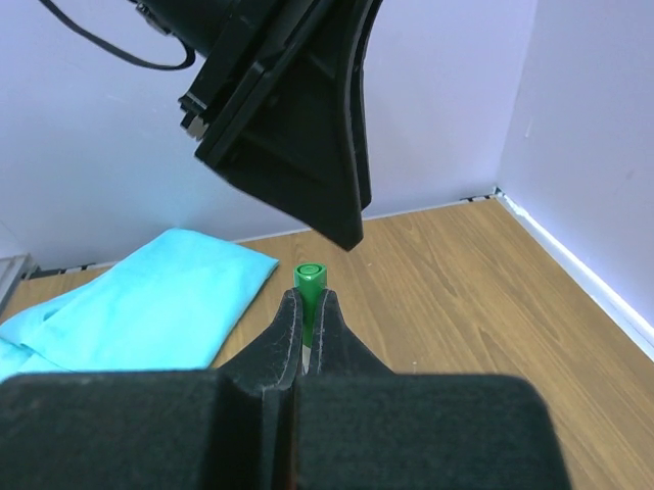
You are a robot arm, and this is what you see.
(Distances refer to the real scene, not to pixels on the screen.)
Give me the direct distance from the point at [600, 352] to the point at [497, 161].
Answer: The distance is about 34.9 centimeters.
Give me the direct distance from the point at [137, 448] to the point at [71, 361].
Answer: The distance is about 46.5 centimeters.
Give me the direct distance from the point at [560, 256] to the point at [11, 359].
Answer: The distance is about 66.3 centimeters.
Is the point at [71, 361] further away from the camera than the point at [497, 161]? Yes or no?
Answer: No.
